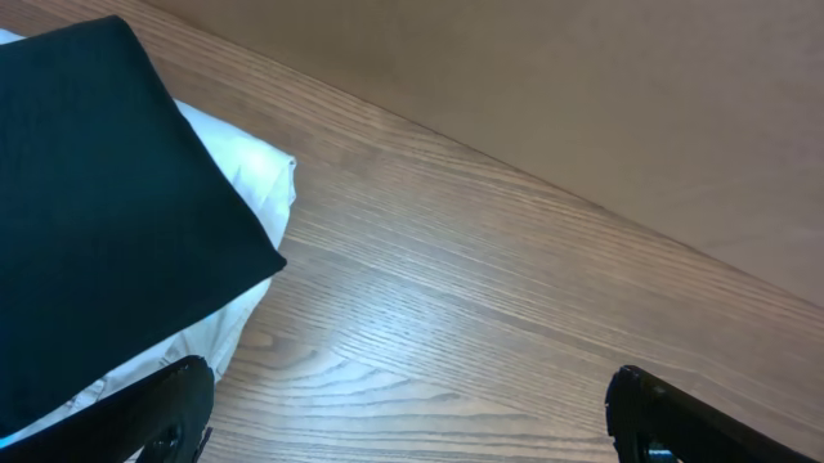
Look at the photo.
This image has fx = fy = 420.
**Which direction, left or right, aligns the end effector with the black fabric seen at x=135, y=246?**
left

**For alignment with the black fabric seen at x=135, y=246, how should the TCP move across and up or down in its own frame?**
left by 17 centimetres, then down by 5 centimetres

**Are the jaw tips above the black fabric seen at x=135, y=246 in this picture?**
no

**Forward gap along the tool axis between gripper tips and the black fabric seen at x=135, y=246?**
about 15 centimetres

